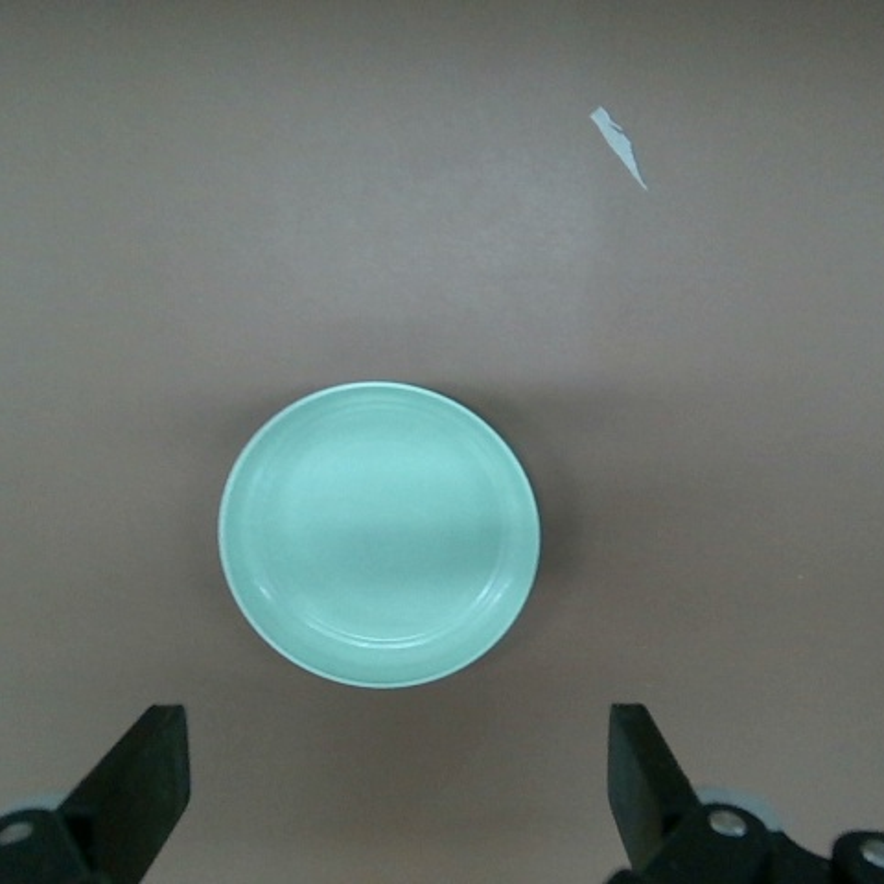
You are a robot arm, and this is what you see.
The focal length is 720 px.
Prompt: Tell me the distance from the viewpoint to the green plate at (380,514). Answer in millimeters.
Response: 461 mm

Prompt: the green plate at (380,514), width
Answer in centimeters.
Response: 20.0 cm

